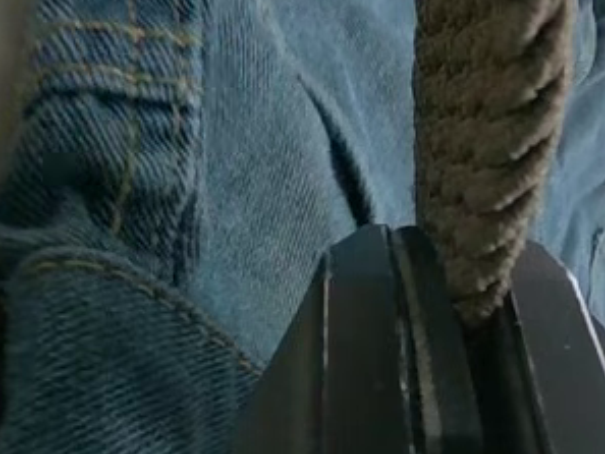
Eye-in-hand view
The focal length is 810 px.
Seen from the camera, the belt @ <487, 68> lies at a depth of 6.3 centimeters.
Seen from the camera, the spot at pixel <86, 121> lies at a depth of 11.3 centimeters.
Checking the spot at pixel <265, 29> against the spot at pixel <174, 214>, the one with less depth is the spot at pixel <174, 214>.
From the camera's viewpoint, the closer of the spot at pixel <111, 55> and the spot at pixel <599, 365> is the spot at pixel <599, 365>.
